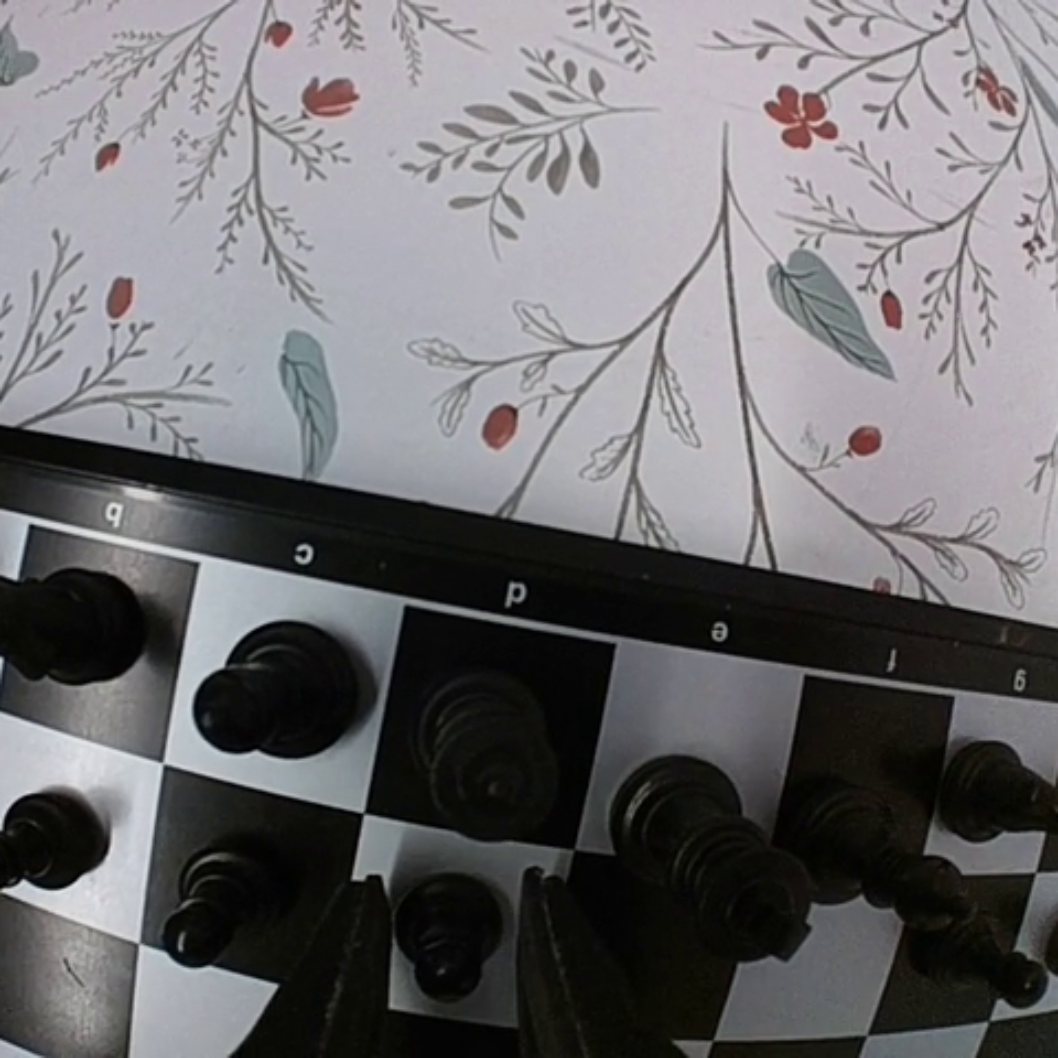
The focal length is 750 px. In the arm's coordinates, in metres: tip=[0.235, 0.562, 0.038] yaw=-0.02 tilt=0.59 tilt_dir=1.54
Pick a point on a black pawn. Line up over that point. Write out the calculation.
Black pawn: at (448, 926)
Going straight down, the gripper lands at: (449, 907)
Gap right in the picture ≈ 0.000 m
Gap up in the picture ≈ -0.003 m
Picture right, in the arm's axes = (cos(yaw), sin(yaw)) = (cos(-0.02), sin(-0.02)) = (1.000, -0.020)
Picture up, in the arm's axes = (-sin(yaw), cos(yaw)) = (0.020, 1.000)
Move = gap right × picture right + gap up × picture up = 0.000 × (1.000, -0.020) + (-0.003) × (0.020, 1.000) = (0.000, -0.003) m
New position = tip + move = (0.235, 0.562) + (0.000, -0.003) = (0.235, 0.559) m
Length of the move = √(0.000² + (-0.003)²) = 0.003 m
Lined up before the move (within 0.02 m)? 0.003 < 0.02, so yes
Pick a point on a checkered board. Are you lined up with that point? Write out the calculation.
Checkered board: at (776, 677)
Going straight down, the gripper lands at: (449, 907)
Gap right in the picture ≈ 0.051 m
Gap up in the picture ≈ 0.029 m
Picture right, in the arm's axes = (cos(yaw), sin(yaw)) = (cos(-0.02), sin(-0.02)) = (1.000, -0.020)
Picture up, in the arm's axes = (-sin(yaw), cos(yaw)) = (0.020, 1.000)
Move = gap right × picture right + gap up × picture up = 0.051 × (1.000, -0.020) + 0.029 × (0.020, 1.000) = (0.052, 0.028) m
New position = tip + move = (0.235, 0.562) + (0.052, 0.028) = (0.287, 0.590) m
Length of the move = √(0.052² + 0.028²) = 0.059 m
Lined up (within 0.02 m)? 0.059 ≥ 0.02, so no
